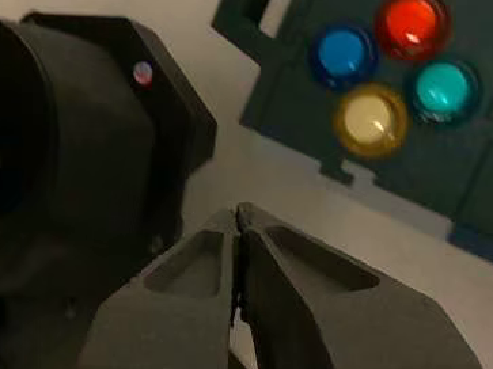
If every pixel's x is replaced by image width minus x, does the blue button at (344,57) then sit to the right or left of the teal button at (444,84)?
right

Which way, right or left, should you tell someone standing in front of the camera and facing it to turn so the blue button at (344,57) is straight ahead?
left

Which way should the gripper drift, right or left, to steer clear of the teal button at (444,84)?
left

